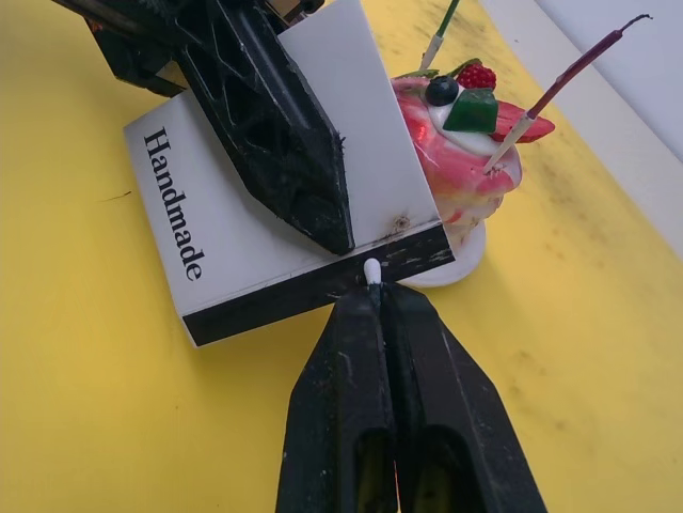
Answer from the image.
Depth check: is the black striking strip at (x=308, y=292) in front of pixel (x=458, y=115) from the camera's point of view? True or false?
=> True
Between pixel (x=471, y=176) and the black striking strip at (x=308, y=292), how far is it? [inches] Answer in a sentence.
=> The Euclidean distance from the black striking strip at (x=308, y=292) to pixel (x=471, y=176) measures 4.2 in.
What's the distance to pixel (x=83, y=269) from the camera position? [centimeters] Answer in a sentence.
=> Measured from the camera, pixel (x=83, y=269) is 16.3 cm away.
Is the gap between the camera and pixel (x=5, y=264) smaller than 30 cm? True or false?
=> True
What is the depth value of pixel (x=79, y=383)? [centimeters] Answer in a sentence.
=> The depth of pixel (x=79, y=383) is 14.3 cm.
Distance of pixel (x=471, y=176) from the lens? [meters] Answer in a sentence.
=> Looking through the camera, pixel (x=471, y=176) is about 0.188 m away.
